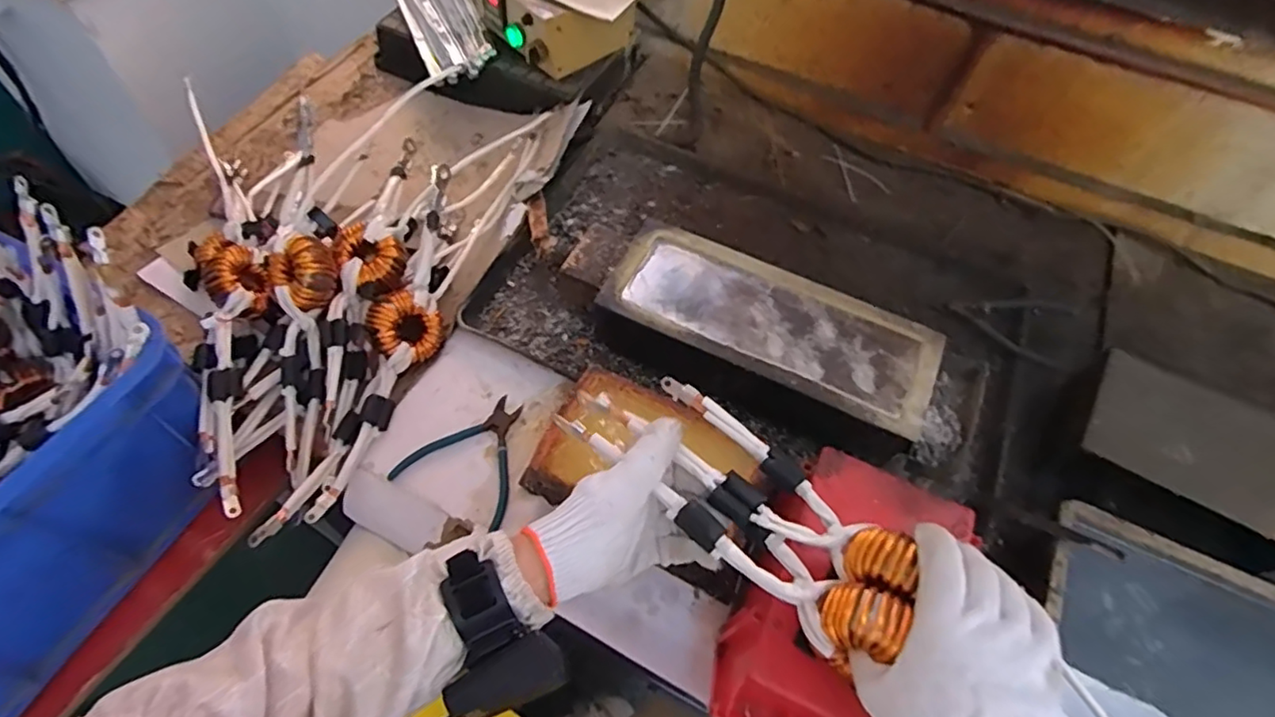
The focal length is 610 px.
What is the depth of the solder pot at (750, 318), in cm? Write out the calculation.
Edge pixels: (619, 260), (934, 388)
Actual span across the line of sight ≈ 37.0 cm
Span in the image = √((934 - 619)² + (388 - 260)²) = 340 px
Distance from the camera = focal length · actual span / span in the image = 610 · 37.0 / 340 = 66.4 cm
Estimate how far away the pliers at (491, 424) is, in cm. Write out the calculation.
Edge pixels: (387, 479), (522, 407)
Actual span across the line of sight ≈ 15.6 cm
Span in the image = √((522 - 387)² + (479 - 407)²) = 153 px
Distance from the camera = focal length · actual span / span in the image = 610 · 15.6 / 153 = 62.2 cm
